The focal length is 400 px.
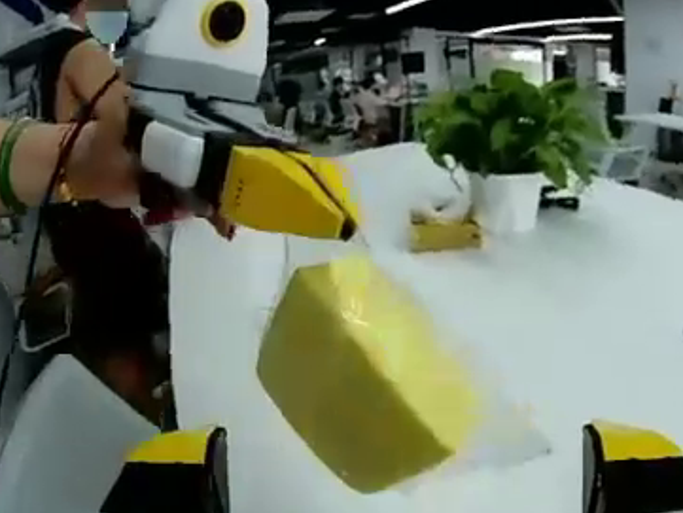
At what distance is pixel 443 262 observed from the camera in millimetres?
690

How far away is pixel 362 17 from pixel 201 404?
19.918 feet

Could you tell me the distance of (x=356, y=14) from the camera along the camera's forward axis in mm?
5203

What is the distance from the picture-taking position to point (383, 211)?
100.4cm

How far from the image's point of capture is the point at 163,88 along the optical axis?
180 millimetres

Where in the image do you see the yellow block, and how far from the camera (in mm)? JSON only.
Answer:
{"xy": [362, 373], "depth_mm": 136}

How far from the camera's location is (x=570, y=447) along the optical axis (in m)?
0.29

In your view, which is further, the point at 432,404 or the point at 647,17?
the point at 647,17

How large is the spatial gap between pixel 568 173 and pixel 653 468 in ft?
2.46

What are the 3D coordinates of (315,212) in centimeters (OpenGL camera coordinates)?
(-0.9, 1.5, -13.9)

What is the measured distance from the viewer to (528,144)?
63.3 cm

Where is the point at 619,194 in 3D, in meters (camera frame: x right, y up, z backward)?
(0.751, 0.175, -0.888)

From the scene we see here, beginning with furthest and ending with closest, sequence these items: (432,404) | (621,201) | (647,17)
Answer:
1. (647,17)
2. (621,201)
3. (432,404)

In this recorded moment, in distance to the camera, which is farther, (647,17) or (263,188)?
(647,17)

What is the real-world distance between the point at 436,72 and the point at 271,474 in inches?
238.92

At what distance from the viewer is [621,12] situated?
143.13 inches

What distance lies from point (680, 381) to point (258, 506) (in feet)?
1.51

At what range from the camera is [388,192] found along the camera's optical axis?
1.17 meters
